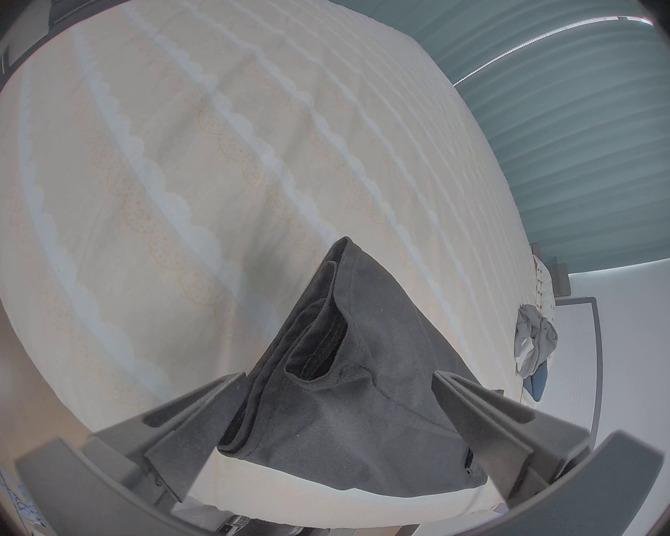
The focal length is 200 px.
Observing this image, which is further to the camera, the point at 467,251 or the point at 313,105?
the point at 467,251

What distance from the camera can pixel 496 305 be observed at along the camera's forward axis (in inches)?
14.39

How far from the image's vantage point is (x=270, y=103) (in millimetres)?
148

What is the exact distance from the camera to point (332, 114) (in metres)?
0.186

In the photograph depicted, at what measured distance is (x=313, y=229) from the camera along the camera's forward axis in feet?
0.502

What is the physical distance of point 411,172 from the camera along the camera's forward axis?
9.57 inches

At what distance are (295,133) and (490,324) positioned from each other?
45.0 centimetres

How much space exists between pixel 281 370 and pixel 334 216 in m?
0.122

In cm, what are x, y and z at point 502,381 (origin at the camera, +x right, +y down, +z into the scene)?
(42.6, 28.2, 37.0)

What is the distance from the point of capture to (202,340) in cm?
9.9

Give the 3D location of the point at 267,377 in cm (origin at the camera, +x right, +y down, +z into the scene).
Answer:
(-4.2, 6.8, 11.2)

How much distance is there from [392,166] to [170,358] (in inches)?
10.60

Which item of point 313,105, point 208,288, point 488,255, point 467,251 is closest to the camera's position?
point 208,288

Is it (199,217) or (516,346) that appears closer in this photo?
(199,217)

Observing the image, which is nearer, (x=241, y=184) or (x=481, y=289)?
(x=241, y=184)

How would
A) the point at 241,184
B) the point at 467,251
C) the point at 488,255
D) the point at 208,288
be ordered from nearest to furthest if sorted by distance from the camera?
the point at 208,288 < the point at 241,184 < the point at 467,251 < the point at 488,255

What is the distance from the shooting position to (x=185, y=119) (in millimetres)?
107

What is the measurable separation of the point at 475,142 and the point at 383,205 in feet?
2.289

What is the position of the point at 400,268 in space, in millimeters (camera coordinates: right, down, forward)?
(67, 0, 199)

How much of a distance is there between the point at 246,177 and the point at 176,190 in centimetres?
4.8

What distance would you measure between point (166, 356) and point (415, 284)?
0.221 meters

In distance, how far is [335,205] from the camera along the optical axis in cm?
16.8

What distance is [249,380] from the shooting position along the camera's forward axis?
107 mm
